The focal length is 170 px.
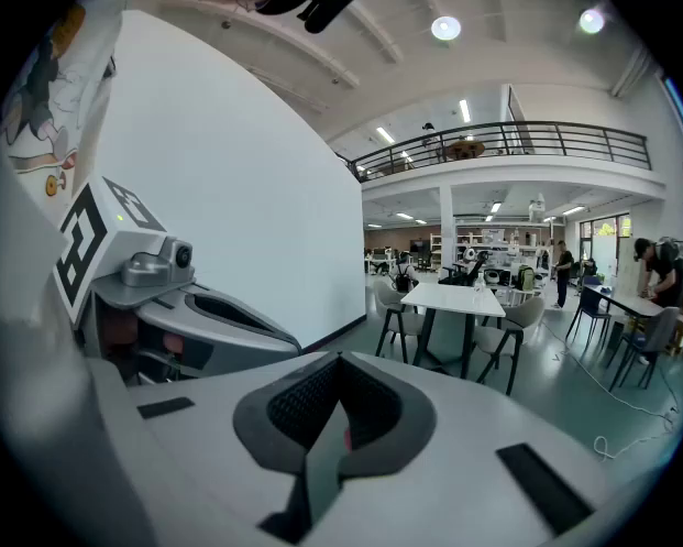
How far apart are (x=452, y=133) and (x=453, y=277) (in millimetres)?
3283

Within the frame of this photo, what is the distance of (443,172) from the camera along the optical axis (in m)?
2.724

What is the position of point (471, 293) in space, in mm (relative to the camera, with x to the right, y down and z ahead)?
(1089, 168, 1189)

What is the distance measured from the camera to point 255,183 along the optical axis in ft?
3.744

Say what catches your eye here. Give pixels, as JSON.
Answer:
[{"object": "white table", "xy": [473, 299]}]

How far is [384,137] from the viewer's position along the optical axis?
4555 millimetres

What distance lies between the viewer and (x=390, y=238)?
6908mm

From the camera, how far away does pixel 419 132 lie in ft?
13.480

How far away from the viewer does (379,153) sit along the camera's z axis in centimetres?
381.7

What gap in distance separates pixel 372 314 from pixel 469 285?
174.9 cm

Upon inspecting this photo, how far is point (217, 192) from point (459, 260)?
410.1 cm

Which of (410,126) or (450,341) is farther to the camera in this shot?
(410,126)

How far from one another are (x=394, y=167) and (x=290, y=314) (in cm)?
414.3

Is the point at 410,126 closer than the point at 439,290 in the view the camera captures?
No

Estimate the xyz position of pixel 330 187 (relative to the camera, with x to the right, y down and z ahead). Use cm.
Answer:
(-12.7, -98.1, 177.6)

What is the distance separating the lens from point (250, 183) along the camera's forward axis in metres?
1.106

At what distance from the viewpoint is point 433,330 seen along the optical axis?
203.6 centimetres

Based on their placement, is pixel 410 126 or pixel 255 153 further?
pixel 410 126
